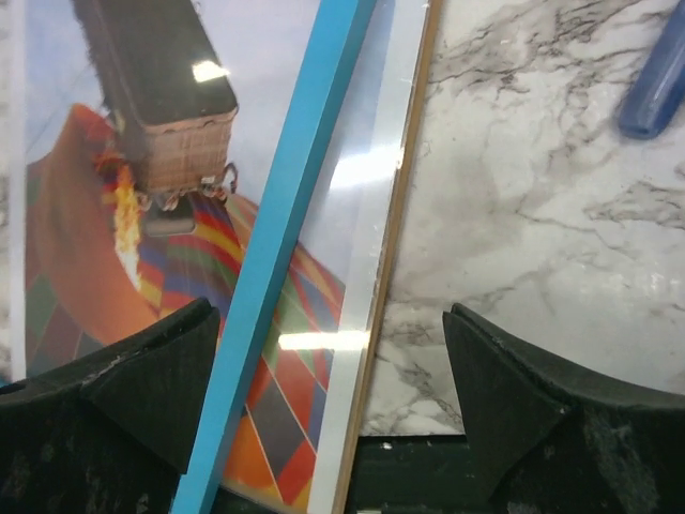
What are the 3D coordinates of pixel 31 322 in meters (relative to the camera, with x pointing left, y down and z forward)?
(0.259, 0.052, 0.342)

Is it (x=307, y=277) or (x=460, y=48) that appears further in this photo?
(x=307, y=277)

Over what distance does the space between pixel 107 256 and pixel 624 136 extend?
1.077ft

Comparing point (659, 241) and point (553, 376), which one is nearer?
point (553, 376)

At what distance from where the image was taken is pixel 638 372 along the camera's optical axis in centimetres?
20.8

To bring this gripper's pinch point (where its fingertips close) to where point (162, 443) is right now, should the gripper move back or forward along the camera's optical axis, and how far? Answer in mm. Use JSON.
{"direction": "back", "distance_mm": 44}

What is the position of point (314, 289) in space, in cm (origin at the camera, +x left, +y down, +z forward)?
(1.9, 1.8, 25.5)

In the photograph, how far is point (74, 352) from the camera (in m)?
0.329

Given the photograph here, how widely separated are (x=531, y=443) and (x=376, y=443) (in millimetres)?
199

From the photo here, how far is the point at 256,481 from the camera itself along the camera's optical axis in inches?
11.37

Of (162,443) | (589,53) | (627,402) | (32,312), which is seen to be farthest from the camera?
(32,312)

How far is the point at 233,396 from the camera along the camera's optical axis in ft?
0.861

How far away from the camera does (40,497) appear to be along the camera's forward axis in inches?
2.64

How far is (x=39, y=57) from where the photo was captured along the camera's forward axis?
0.297 meters

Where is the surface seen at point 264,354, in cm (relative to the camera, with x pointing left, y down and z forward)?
(5.2, 6.1, 27.2)

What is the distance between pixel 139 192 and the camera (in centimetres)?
28.6

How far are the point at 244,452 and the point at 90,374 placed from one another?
0.761ft

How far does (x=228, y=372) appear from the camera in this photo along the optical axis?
0.854 ft

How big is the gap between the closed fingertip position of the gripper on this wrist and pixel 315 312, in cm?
10.9

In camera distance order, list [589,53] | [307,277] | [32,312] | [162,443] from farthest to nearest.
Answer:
[32,312] → [307,277] → [589,53] → [162,443]

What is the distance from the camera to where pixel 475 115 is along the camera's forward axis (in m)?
0.215

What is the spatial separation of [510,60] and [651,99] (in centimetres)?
6.5

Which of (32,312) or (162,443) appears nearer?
(162,443)

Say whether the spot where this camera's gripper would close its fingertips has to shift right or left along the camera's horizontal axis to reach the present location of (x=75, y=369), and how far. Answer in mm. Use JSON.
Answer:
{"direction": "left", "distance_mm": 52}

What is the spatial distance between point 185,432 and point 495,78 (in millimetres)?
206

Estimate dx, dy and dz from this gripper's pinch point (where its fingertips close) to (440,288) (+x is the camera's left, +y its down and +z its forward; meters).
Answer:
(-0.058, -0.004, 0.085)

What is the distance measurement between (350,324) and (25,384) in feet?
0.601
